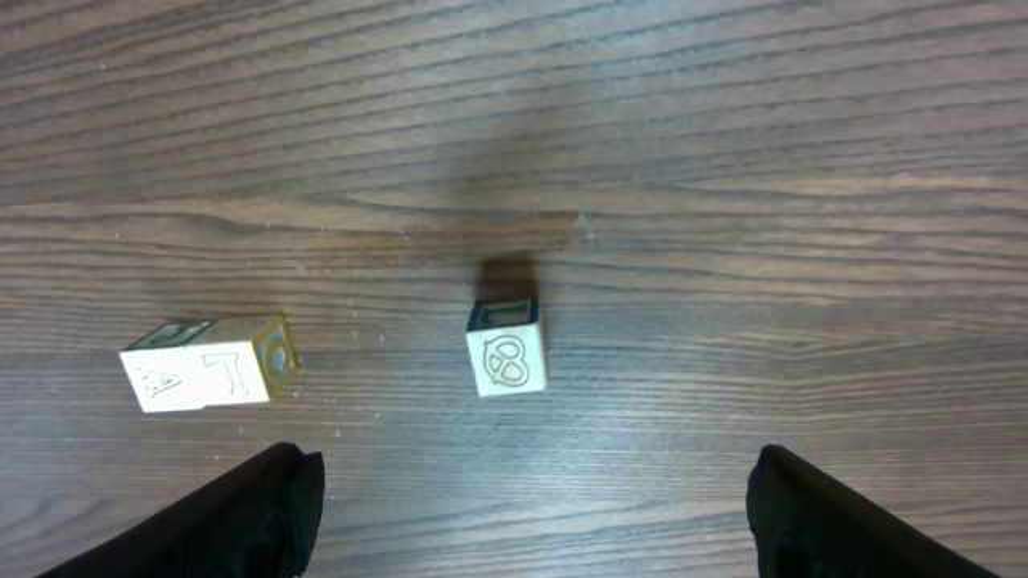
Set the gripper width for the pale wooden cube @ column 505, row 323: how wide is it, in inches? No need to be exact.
1
